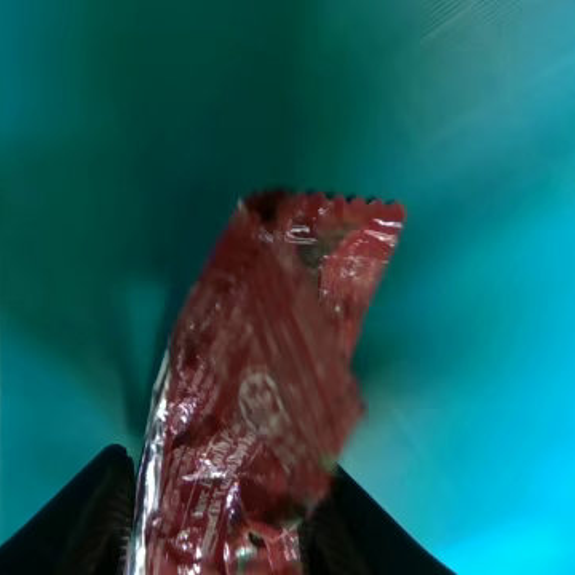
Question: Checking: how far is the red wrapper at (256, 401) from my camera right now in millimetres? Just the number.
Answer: 80

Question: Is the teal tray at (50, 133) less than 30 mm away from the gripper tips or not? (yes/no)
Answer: No

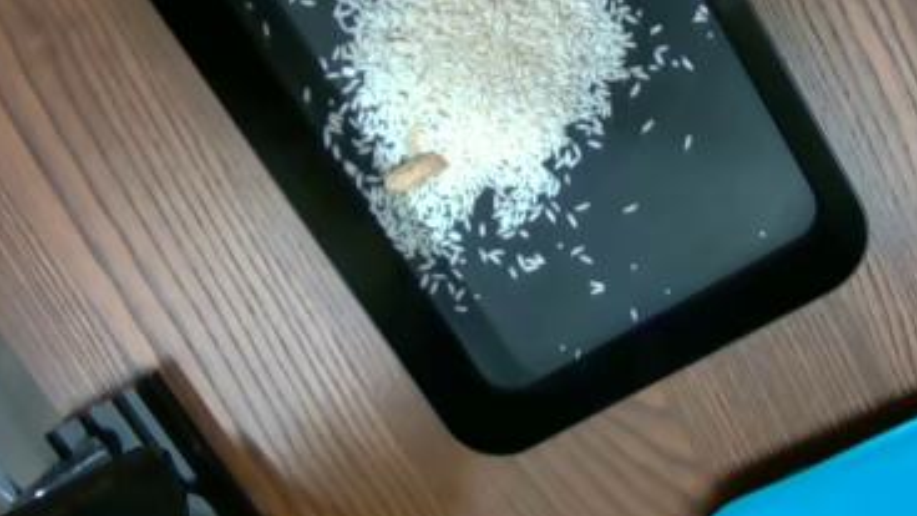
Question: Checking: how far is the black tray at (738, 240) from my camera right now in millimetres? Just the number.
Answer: 347

